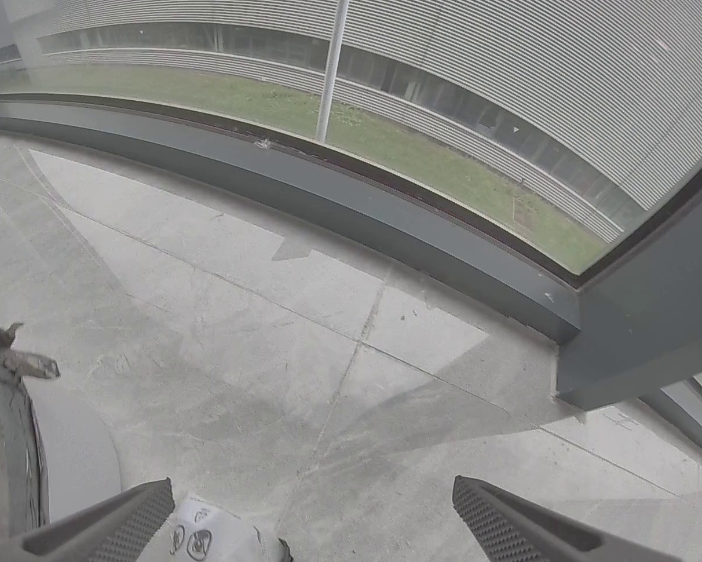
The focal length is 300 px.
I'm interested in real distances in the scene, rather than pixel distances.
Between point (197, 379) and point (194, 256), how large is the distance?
14.8 cm

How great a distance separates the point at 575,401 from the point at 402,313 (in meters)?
0.261

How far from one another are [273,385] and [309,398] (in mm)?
37

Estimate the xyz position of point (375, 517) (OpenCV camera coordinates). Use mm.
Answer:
(28, 208, 219)

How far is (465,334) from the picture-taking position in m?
0.352

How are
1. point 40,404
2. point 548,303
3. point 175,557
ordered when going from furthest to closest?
point 548,303 → point 40,404 → point 175,557

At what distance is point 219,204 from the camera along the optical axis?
37.3 centimetres

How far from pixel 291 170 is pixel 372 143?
0.362ft

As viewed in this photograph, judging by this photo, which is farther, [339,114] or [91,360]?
[339,114]

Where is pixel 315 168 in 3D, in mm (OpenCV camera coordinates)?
(-43, -144, 379)

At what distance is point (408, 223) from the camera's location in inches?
14.23

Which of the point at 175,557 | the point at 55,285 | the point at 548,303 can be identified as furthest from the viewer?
the point at 548,303

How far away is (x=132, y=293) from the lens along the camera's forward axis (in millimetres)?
279

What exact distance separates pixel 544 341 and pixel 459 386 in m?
0.165

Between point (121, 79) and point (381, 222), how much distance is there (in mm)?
500

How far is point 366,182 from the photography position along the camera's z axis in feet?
1.266

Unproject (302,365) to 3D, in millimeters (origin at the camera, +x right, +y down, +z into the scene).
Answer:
(-47, 83, 284)

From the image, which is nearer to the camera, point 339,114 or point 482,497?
point 482,497

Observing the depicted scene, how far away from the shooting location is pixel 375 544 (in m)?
0.206

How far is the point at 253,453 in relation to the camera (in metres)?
0.227

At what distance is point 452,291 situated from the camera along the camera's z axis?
38.0cm

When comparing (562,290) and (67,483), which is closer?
(67,483)

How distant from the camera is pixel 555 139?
11.66 inches
